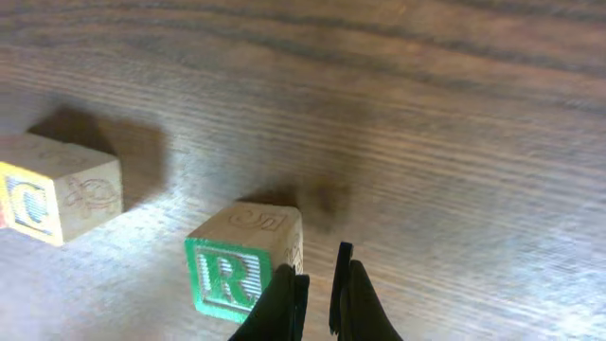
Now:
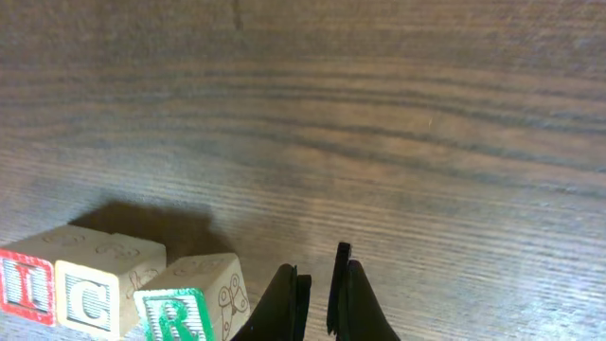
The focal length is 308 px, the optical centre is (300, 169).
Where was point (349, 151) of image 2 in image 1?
[304, 49]
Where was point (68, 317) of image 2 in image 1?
[16, 220]
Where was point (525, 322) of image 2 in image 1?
[492, 261]
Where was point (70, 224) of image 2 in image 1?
[27, 131]
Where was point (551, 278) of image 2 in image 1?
[529, 213]
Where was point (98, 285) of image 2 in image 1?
[36, 188]
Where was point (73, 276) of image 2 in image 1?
[12, 178]
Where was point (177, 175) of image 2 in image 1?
[123, 79]
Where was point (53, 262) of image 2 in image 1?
out of view
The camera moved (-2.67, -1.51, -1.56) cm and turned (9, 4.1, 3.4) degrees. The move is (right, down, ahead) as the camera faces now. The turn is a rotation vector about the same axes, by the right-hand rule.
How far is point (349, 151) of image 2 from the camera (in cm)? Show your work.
Match in image 1: (304, 49)
Lens distortion: small
Corrected for the turn = (304, 49) rotated by (-9, -4.1, -3.4) degrees = (277, 102)
Disparity in x = 277 − 349 = -72 px
Pixels from centre = 277 − 300 = -23 px
Depth = (focal length × move right − pixels from centre × move ahead) ÷ disparity = (308 × (-2.67) − (-23) × (-1.56)) ÷ (-72) = (-822.36 − 35.88) ÷ (-72) = -858.24 ÷ (-72) = 11.9 cm
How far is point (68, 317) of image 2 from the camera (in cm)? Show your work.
Match in image 1: (16, 220)
Lens distortion: small
Corrected for the turn = (16, 220) rotated by (-9, -4.1, -3.4) degrees = (-37, 297)
Disparity in x = -37 − 68 = -105 px
Pixels from centre = -37 − 300 = -337 px
Depth = (focal length × move right − pixels from centre × move ahead) ÷ disparity = (308 × (-2.67) − (-337) × (-1.56)) ÷ (-105) = (-822.36 − 525.72) ÷ (-105) = -1348.08 ÷ (-105) = 12.8 cm
